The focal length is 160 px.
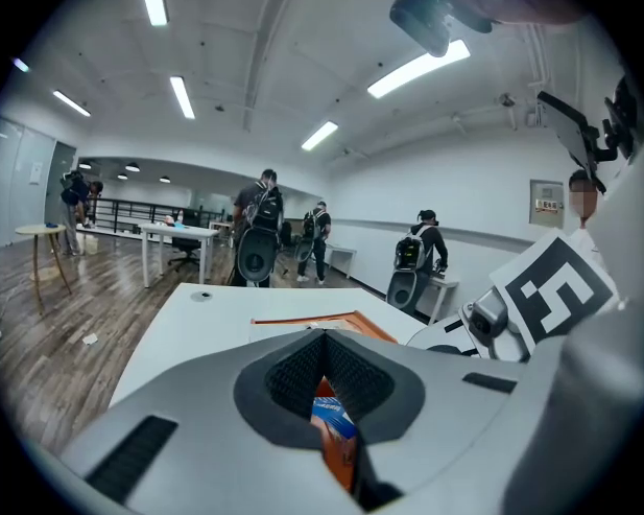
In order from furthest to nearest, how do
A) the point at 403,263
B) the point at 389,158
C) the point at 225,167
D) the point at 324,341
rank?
1. the point at 225,167
2. the point at 389,158
3. the point at 403,263
4. the point at 324,341

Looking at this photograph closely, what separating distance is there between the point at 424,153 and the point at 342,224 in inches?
99.28

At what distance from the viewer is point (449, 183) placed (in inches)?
73.29

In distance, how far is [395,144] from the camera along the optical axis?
8.505ft

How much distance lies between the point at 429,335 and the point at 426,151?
3.25 meters

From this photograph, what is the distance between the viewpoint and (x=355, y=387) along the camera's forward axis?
0.230 ft

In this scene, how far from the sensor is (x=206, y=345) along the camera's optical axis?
9.70 inches

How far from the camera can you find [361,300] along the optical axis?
65.2cm

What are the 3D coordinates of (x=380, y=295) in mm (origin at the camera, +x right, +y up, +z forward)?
(1150, -746, 2968)

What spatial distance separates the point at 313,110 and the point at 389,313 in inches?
141.62

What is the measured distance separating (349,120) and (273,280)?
11.110 ft

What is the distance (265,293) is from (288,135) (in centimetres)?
434.6

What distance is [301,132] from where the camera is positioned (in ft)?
10.37

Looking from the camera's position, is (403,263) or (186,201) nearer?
(403,263)

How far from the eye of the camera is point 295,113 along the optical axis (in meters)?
2.54

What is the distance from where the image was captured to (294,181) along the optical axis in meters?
4.26

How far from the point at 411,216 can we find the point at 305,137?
3146 millimetres

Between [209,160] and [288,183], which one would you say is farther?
[288,183]

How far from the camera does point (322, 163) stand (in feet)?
14.41

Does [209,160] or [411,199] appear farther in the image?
[209,160]

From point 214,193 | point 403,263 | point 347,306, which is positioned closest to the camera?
point 347,306

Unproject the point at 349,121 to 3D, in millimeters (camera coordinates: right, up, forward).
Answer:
(531, 2676, 2496)

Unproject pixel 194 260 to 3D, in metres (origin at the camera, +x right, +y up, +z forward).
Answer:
(-2.234, -0.067, 2.342)
